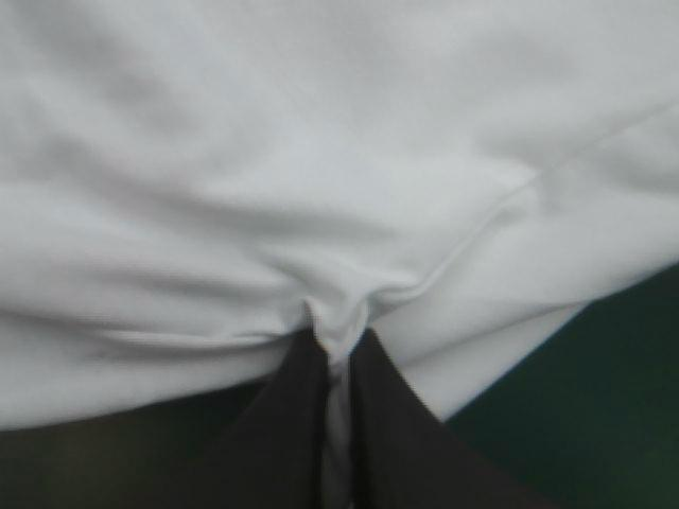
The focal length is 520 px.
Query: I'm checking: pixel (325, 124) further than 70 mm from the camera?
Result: Yes
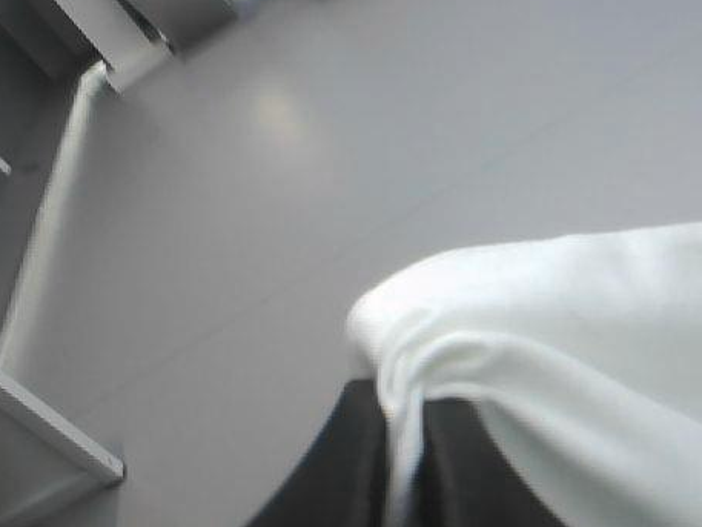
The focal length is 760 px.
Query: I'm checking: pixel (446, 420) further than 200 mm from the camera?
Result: No
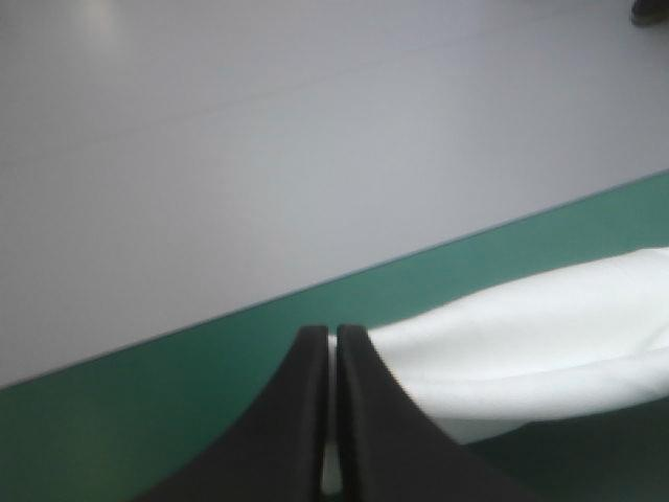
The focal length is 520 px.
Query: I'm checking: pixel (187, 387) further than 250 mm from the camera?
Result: Yes
